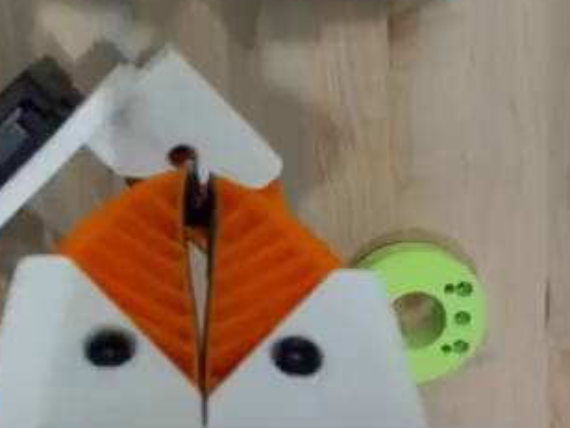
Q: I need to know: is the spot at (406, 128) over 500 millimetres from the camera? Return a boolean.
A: False
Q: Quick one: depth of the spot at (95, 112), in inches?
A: 7.4 inches
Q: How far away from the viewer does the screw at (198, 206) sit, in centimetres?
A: 18.1 centimetres
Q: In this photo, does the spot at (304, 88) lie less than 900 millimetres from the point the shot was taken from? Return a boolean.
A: True
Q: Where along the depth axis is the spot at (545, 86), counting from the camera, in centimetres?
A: 40.9 centimetres
